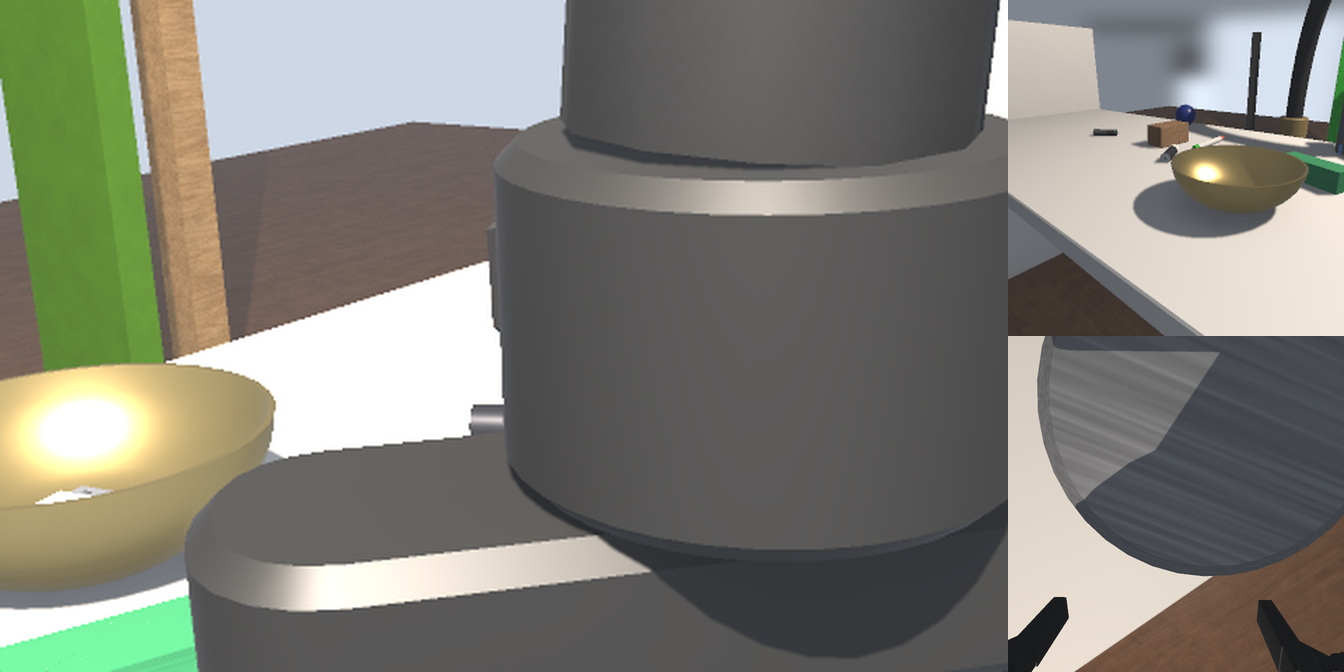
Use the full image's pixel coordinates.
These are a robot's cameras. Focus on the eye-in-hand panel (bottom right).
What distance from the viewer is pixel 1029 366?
0.15m

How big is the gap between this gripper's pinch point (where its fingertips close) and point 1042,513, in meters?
0.11

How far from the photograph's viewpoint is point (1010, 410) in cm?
16.1

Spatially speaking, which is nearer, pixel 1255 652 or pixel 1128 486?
pixel 1128 486

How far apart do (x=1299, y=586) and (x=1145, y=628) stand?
0.62 meters

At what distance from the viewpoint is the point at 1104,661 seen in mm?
1010

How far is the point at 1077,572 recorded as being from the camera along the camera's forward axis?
187 millimetres

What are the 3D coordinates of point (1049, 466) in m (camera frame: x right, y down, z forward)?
(-0.090, -0.026, 0.169)

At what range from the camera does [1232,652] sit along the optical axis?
981 millimetres

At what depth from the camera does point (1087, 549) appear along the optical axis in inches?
7.19

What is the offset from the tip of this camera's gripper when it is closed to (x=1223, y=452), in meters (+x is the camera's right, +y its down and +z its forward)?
(0.014, -0.065, -0.098)

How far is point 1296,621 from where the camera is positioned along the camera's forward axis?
0.94 m

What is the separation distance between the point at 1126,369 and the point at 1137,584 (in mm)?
179

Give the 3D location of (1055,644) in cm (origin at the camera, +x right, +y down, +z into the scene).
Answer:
(-10.3, 12.0, 20.4)

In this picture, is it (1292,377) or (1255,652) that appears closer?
(1292,377)

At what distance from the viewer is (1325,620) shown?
934mm

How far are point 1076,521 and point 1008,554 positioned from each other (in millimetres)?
63

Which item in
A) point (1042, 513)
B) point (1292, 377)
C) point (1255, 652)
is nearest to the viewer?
point (1292, 377)

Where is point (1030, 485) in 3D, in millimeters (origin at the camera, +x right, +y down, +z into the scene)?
(-105, -13, 173)

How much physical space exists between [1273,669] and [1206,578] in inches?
43.16

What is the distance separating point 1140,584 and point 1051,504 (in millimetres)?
90

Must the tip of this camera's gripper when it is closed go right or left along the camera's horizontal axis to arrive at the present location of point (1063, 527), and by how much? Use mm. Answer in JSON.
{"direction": "left", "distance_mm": 76}

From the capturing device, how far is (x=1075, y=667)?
0.684 ft

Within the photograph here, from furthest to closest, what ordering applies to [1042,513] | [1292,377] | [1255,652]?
[1255,652] > [1042,513] > [1292,377]

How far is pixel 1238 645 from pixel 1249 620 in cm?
12.6

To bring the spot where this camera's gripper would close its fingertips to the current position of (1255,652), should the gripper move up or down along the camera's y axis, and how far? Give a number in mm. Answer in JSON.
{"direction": "down", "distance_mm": 553}
